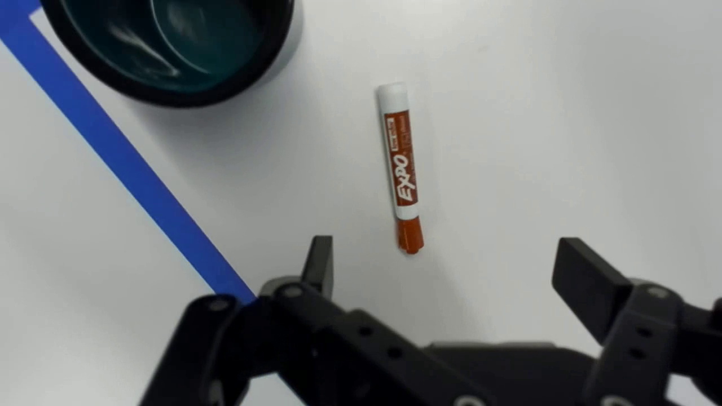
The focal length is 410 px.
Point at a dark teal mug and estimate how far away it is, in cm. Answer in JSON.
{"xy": [185, 50], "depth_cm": 24.8}
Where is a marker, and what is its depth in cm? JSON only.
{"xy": [401, 163], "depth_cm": 27.7}
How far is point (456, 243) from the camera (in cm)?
30.7
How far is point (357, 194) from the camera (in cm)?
29.2
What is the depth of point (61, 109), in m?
0.27
